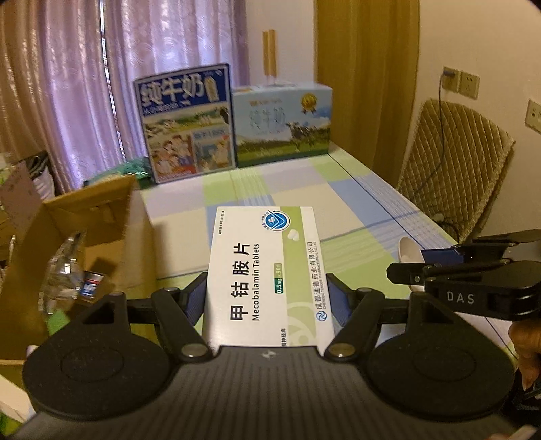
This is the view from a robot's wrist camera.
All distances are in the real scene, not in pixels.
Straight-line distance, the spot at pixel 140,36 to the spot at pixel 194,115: 107.5cm.
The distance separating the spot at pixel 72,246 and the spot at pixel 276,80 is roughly 103.3cm.
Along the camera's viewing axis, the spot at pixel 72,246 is 29.3cm out.
